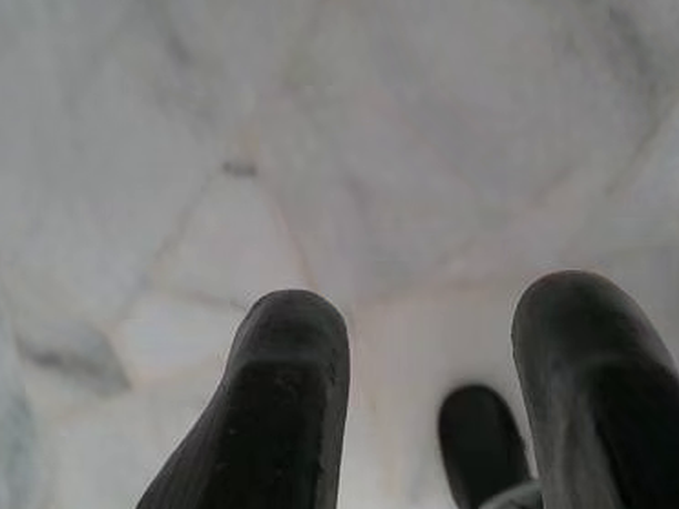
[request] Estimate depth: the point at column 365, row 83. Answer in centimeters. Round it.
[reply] about 68cm
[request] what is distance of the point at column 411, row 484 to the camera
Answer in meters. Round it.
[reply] about 0.65m
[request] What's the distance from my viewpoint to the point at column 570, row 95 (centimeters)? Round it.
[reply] about 65cm
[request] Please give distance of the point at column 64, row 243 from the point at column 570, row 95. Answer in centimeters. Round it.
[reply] about 48cm
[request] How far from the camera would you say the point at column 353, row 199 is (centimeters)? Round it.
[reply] about 67cm
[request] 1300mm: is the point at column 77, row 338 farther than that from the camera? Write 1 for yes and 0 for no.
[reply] 0
